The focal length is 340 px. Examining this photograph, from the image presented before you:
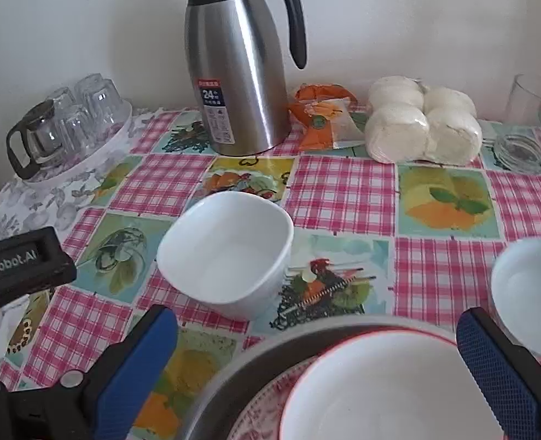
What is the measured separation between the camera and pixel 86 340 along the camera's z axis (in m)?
0.298

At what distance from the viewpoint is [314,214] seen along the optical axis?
0.363 meters

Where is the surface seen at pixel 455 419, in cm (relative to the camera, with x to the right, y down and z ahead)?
(11.2, 12.9, 16.1)

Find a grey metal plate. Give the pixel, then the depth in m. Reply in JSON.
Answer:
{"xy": [204, 413], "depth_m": 0.182}

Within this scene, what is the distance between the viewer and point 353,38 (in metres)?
0.456

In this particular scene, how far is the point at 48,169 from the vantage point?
20.90 inches

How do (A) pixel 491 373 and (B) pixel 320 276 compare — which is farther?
(B) pixel 320 276

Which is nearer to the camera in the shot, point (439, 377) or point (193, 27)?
point (439, 377)

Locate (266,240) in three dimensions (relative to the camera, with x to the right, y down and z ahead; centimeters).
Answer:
(-0.4, 1.9, 31.3)

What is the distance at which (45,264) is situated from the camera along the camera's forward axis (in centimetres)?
12.1

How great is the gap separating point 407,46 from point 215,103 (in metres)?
0.306

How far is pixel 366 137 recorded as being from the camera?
1.262 feet

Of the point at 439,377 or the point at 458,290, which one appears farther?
the point at 458,290

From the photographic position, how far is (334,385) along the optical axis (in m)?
0.179

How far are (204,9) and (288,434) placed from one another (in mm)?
408

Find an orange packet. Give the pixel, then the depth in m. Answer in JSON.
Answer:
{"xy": [321, 118], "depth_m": 0.416}

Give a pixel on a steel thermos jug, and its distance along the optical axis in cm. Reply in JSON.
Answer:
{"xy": [237, 63], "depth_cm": 37.1}

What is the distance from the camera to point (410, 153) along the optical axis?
1.242 ft

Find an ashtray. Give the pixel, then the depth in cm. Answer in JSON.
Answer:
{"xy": [518, 150], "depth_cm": 34.1}

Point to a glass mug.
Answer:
(534, 108)

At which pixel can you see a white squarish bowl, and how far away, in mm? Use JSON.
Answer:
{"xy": [229, 253], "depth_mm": 338}

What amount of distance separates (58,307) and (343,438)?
334mm

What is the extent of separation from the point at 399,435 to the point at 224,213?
0.794ft
